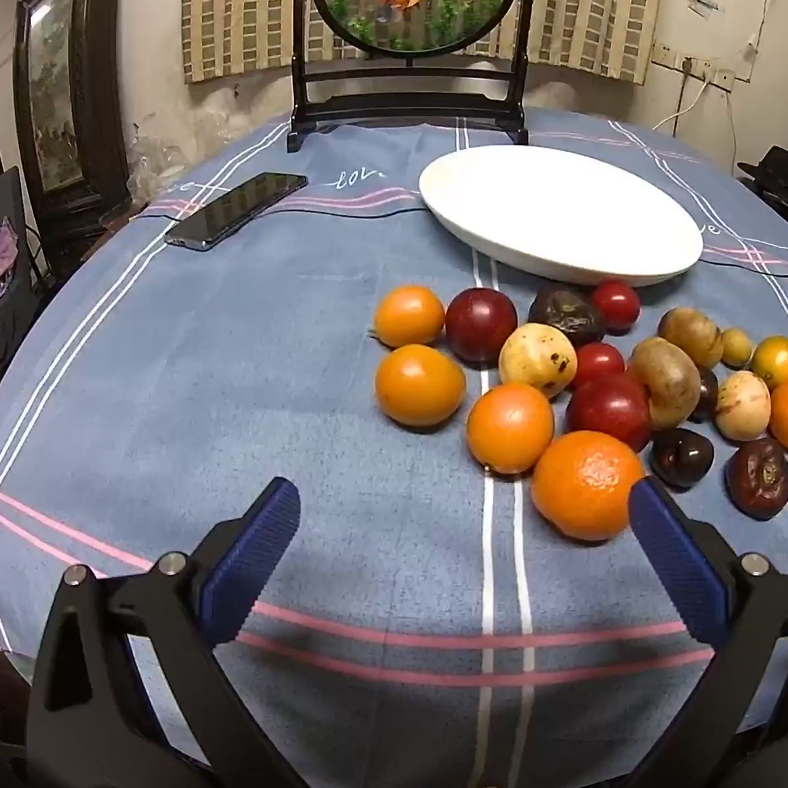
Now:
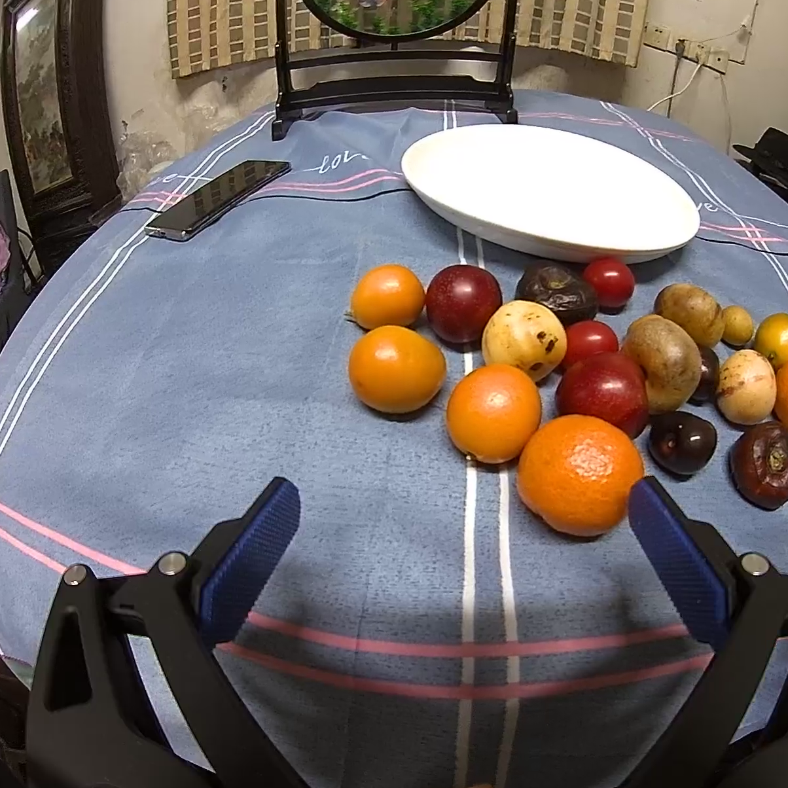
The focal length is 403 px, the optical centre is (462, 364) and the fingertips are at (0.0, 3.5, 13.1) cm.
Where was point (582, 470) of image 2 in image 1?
[592, 480]
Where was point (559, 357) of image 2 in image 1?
[570, 376]
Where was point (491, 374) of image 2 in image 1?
[509, 392]
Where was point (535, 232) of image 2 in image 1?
[548, 256]
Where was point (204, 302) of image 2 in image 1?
[226, 313]
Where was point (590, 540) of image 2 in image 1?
[597, 544]
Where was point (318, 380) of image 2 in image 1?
[344, 393]
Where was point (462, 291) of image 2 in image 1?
[480, 313]
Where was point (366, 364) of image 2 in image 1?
[392, 380]
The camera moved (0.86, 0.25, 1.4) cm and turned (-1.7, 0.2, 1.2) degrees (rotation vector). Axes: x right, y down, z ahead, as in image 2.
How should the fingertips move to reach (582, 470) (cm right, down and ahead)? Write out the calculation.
In image 1: (592, 480)
Lens distortion: too large to triangulate
Depth ≈ 12.1 cm
Right of the camera ≈ 3.8 cm
Down from the camera ≈ 3.4 cm
From the fingertips = (right, down, depth) - fingertips = (3.8, 3.4, 12.1) - (0.0, 3.5, 13.1) = (3.8, -0.1, -1.0) cm
If I closed now, would that point be between the fingertips? maybe
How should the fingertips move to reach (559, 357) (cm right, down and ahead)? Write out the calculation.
In image 1: (570, 376)
Lens distortion: too large to triangulate
Depth ≈ 17.7 cm
Right of the camera = (x - centre x) · depth / focal length = (559 - 462) · 17.7 / 403 = 4.3 cm
Down from the camera = (y - centre y) · depth / focal length = (357 - 364) · 17.7 / 403 = -0.3 cm
From the fingertips = (right, down, depth) - fingertips = (4.3, -0.3, 17.7) - (0.0, 3.5, 13.1) = (4.3, -3.8, 4.6) cm
If I closed now, would that point be between the fingertips? no
